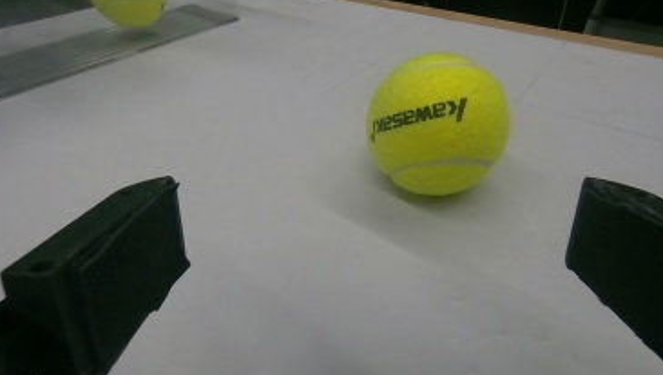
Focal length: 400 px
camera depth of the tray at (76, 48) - 32.7 cm
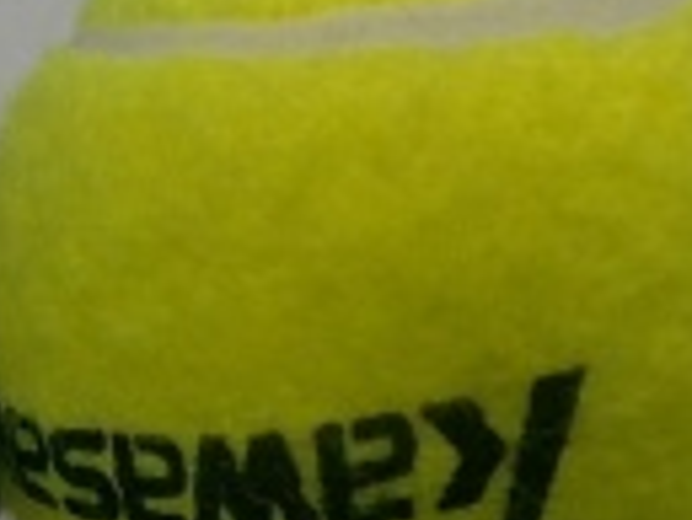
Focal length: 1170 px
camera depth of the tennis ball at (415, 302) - 5.2 cm
